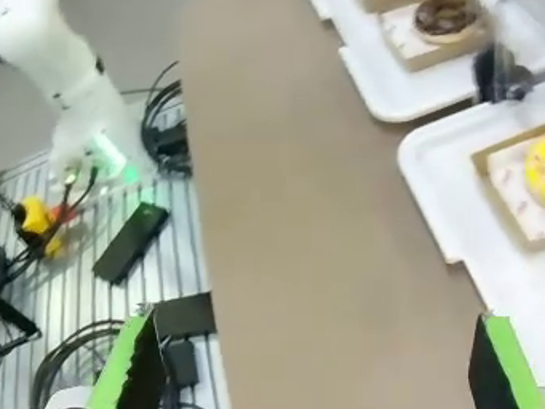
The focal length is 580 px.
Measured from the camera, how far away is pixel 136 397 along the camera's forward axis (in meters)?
0.120

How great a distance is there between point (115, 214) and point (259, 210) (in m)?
0.401

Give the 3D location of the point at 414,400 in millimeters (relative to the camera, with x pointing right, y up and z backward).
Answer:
(124, -173, -479)

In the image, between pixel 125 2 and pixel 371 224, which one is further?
pixel 125 2

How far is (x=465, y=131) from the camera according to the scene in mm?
626

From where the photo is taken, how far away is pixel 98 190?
1.017m

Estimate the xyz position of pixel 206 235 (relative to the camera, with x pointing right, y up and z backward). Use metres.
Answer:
(-0.078, -0.037, -0.684)

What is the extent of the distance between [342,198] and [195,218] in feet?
1.091

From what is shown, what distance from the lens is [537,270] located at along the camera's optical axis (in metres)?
0.506

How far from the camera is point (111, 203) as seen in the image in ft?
3.303

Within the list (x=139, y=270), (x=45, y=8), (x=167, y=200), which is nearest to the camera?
(x=45, y=8)

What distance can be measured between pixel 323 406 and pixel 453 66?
1.492 ft

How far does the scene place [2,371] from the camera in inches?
33.38

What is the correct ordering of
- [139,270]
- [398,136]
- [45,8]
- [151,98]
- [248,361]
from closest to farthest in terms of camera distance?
[248,361], [398,136], [45,8], [139,270], [151,98]

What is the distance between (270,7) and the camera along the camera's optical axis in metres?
0.971

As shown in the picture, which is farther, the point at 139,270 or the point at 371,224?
the point at 139,270

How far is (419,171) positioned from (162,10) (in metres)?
2.701

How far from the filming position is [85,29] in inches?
125.78

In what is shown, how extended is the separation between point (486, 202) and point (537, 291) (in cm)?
11.9

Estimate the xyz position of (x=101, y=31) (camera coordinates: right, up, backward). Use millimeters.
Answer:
(-978, 981, -3097)

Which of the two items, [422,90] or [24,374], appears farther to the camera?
[24,374]

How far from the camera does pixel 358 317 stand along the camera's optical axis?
551 millimetres

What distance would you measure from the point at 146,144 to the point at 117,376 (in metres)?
0.946
